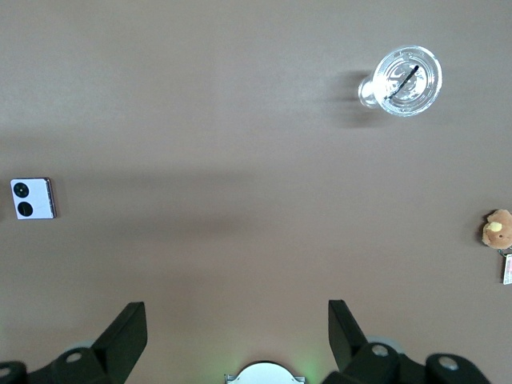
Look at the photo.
Query: need width of the phone
A: 8.1cm
B: 12.1cm
Result: A
